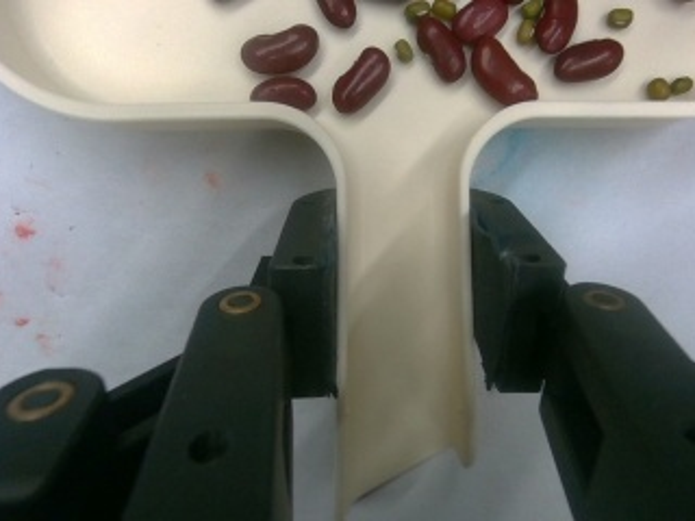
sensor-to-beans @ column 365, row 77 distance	92 mm
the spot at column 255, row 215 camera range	108 mm
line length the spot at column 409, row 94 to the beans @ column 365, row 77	10 mm
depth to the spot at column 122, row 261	110 mm
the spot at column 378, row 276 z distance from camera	95 mm
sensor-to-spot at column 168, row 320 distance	110 mm
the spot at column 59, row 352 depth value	112 mm
